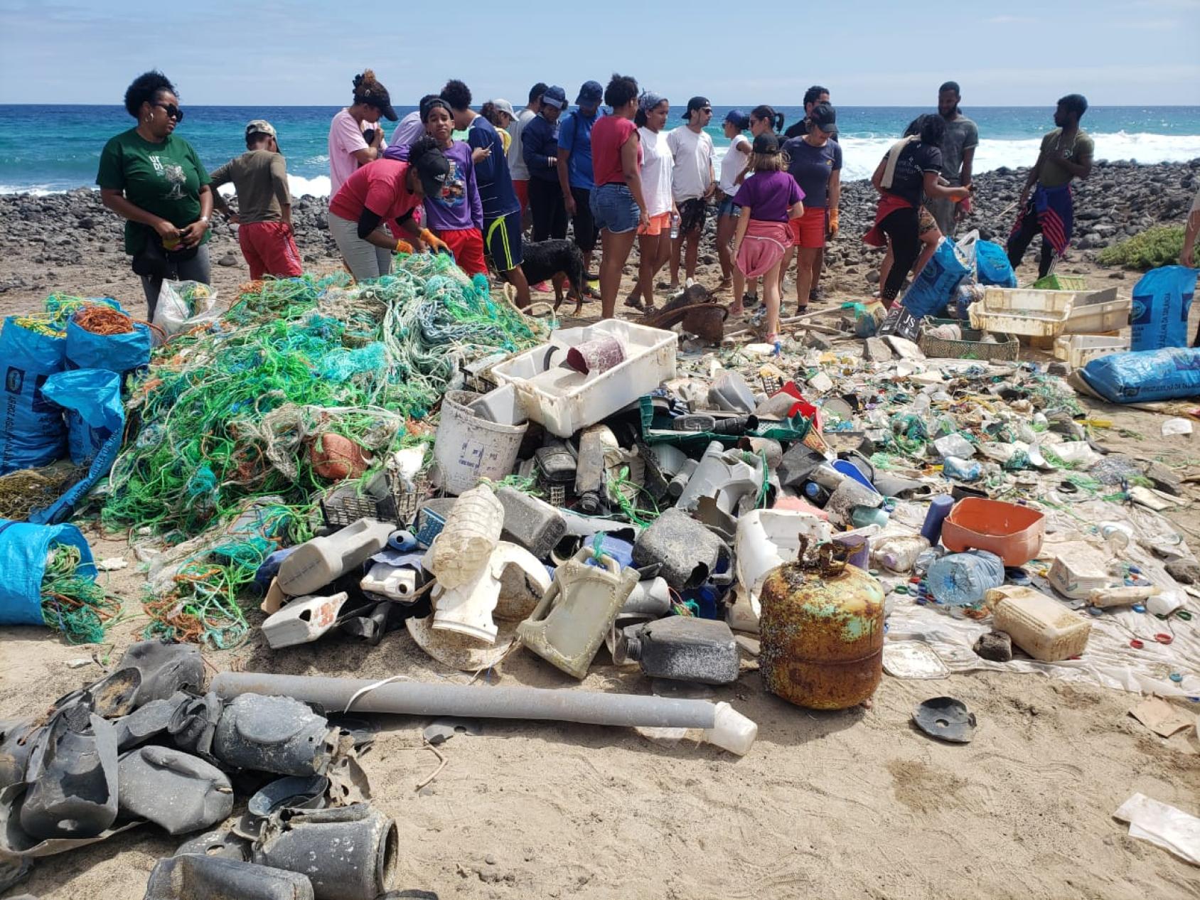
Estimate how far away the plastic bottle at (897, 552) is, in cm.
381.6
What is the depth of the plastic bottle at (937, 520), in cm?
396.1
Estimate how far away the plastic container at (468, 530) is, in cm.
309.4
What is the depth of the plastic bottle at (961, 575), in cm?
354.7
